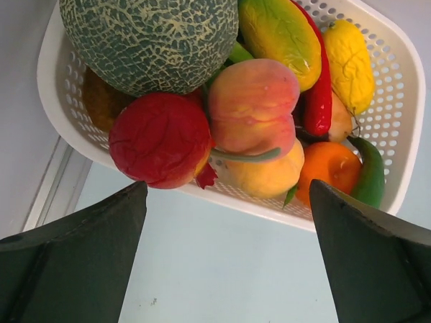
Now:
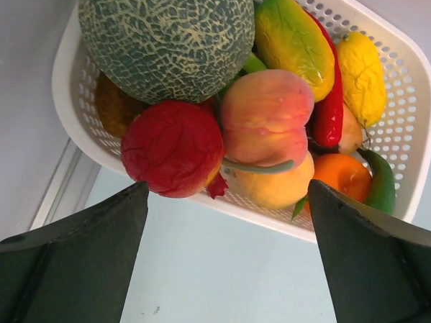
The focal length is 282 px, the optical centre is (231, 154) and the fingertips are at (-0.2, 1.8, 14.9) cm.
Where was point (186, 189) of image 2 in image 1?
[175, 180]
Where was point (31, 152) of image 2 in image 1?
[20, 149]
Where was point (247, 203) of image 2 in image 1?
[239, 193]
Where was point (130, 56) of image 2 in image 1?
[113, 49]
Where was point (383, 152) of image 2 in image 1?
[372, 139]
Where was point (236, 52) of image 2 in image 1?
[220, 42]
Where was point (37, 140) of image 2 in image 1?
[26, 137]
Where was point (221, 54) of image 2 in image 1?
[204, 44]
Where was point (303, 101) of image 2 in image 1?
[288, 88]
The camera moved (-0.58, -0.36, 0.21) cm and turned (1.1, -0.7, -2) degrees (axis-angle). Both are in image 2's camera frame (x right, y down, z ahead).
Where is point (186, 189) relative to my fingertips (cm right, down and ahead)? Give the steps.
Same point in image 1: (175, 180)
Lens distortion: small
Corrected for the turn = (175, 180) rotated by (-1.1, 0.7, 2) degrees = (178, 183)
Parallax in x = 178 - 186 = -8 px, too small to triangulate
Depth by eye ≈ 17.4 cm
Right of the camera = (x - centre x) · depth / focal length = (186 - 231) · 17.4 / 282 = -2.8 cm
Down from the camera = (y - centre y) · depth / focal length = (189 - 154) · 17.4 / 282 = 2.2 cm
From the fingertips = (right, down, depth) - fingertips = (-2.8, 2.2, 17.4) - (-0.2, 1.8, 14.9) = (-2.6, 0.4, 2.5) cm
Between the fingers? no
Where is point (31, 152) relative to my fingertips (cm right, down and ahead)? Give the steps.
Same point in image 1: (20, 149)
Lens distortion: small
Corrected for the turn = (20, 149) rotated by (-1.1, 0.7, 2) degrees = (26, 147)
Parallax in x = 26 - 31 = -5 px, too small to triangulate
Depth by eye ≈ 20.4 cm
Right of the camera ≈ -14.7 cm
Down from the camera ≈ -0.1 cm
From the fingertips = (right, down, depth) - fingertips = (-14.7, -0.1, 20.4) - (-0.2, 1.8, 14.9) = (-14.5, -1.9, 5.5) cm
Between the fingers? no
